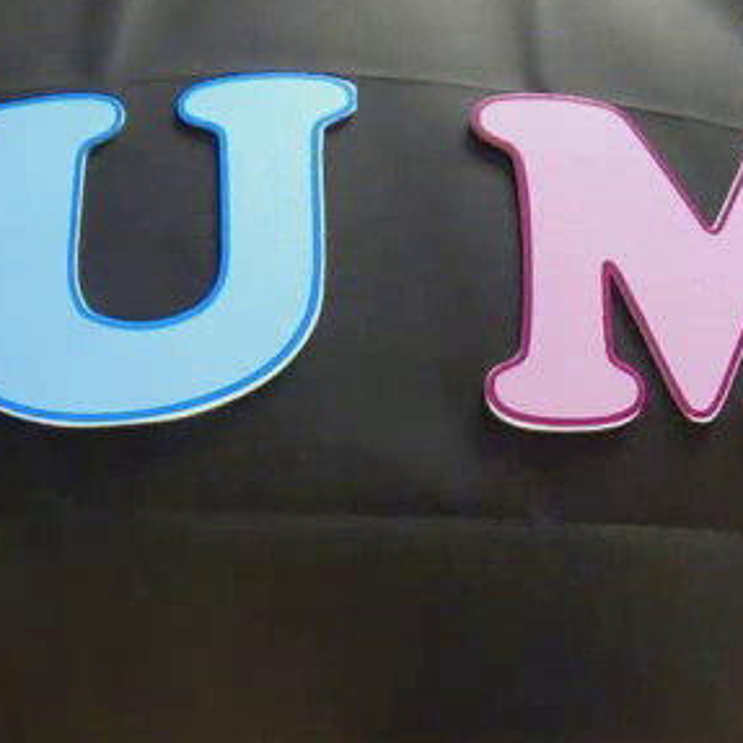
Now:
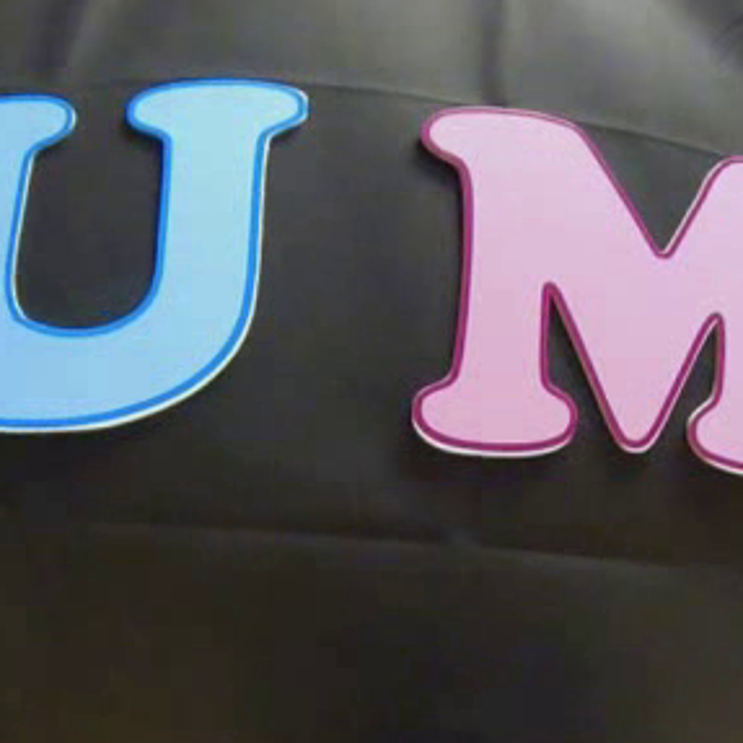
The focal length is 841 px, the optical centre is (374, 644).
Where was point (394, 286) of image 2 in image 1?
[457, 268]
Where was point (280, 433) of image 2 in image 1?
[354, 417]
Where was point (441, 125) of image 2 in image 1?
[489, 112]
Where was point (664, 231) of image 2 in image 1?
[710, 208]
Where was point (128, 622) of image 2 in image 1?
[211, 613]
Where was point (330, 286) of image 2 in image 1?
[393, 271]
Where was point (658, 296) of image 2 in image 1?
[712, 270]
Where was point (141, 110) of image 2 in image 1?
[191, 104]
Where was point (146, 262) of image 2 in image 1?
[211, 253]
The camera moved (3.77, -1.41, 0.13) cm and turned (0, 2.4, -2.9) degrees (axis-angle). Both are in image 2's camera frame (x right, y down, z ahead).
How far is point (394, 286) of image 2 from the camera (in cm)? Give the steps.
Same point in image 1: (457, 268)
Lens distortion: too large to triangulate
Estimated depth: about 55.2 cm
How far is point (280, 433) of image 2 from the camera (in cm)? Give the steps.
Same point in image 1: (354, 417)
Lens distortion: too large to triangulate
Estimated depth: about 56.9 cm
